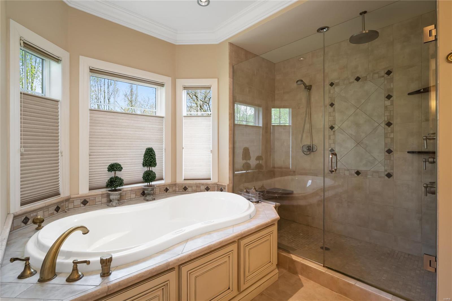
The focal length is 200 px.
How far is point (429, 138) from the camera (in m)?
1.68
